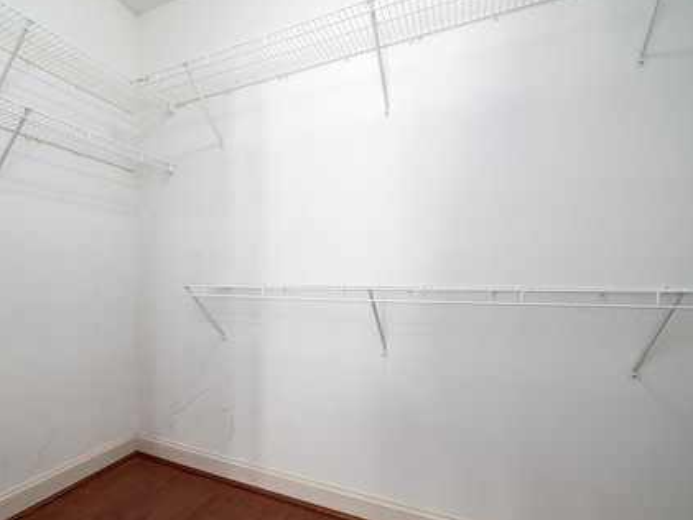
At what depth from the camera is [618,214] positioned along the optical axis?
57.3 inches

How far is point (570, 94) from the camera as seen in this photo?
1.51m

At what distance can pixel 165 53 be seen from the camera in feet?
6.84

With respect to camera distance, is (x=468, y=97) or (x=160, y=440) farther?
(x=160, y=440)

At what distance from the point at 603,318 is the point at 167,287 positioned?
193 centimetres

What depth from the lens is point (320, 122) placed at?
1.77m

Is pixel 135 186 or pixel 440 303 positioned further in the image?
pixel 135 186

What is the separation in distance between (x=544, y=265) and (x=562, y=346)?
29cm

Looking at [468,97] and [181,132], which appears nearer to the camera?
[468,97]

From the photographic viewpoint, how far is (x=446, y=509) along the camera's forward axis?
154cm

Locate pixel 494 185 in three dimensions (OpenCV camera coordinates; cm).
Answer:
(52, -27, 155)

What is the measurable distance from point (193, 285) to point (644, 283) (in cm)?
177

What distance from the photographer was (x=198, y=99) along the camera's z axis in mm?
2001

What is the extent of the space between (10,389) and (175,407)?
0.77 m

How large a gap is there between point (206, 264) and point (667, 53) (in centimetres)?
192

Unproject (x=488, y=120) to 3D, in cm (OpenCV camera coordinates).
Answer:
(50, -51, 158)

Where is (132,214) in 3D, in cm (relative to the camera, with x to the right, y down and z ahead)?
(-124, -26, 209)

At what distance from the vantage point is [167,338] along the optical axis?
201cm

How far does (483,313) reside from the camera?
5.10 ft

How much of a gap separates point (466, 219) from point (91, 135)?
5.26ft

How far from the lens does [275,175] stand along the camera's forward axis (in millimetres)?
1832
